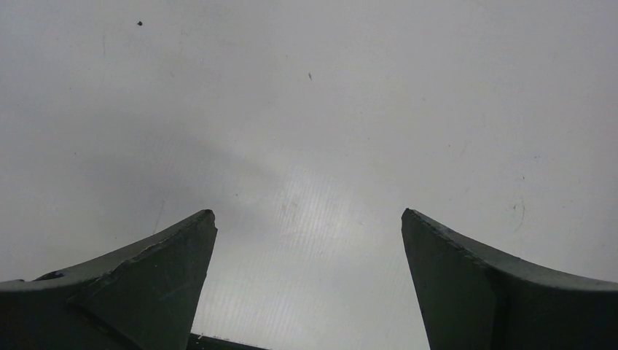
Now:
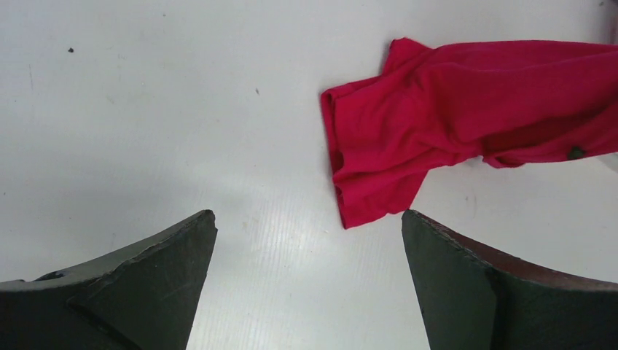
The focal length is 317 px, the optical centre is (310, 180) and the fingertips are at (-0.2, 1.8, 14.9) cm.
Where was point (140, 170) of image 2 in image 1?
[192, 144]
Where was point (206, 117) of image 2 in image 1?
[258, 97]
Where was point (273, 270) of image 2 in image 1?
[306, 255]
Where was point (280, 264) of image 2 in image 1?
[313, 249]
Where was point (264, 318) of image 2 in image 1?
[292, 298]
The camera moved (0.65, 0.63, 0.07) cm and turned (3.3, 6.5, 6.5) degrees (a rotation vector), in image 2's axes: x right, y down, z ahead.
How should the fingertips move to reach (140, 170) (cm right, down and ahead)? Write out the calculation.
Match in image 1: (192, 144)
Lens distortion: small
Corrected for the turn = (192, 144) rotated by (-3.3, -6.5, -6.5) degrees = (147, 177)
Disparity in x = 147 - 140 = 7 px, too small to triangulate
Depth ≈ 27.7 cm
Right of the camera = (x - centre x) × depth / focal length = (140 - 310) × 27.7 / 317 = -14.9 cm
Down from the camera = (y - centre y) × depth / focal length = (170 - 180) × 27.7 / 317 = -0.9 cm
From the fingertips = (right, down, depth) - fingertips = (-14.9, -0.9, 27.7) - (-0.2, 1.8, 14.9) = (-14.7, -2.7, 12.8) cm
Between the fingers? no
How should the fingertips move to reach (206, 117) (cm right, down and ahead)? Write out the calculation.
Match in image 1: (258, 97)
Lens distortion: small
Corrected for the turn = (258, 97) rotated by (-3.3, -6.5, -6.5) degrees = (213, 123)
Disparity in x = 213 - 206 = 7 px, too small to triangulate
Depth ≈ 30.1 cm
Right of the camera = (x - centre x) × depth / focal length = (206 - 310) × 30.1 / 317 = -9.9 cm
Down from the camera = (y - centre y) × depth / focal length = (117 - 180) × 30.1 / 317 = -6.0 cm
From the fingertips = (right, down, depth) - fingertips = (-9.9, -6.0, 30.1) - (-0.2, 1.8, 14.9) = (-9.7, -7.8, 15.2) cm
Between the fingers? no
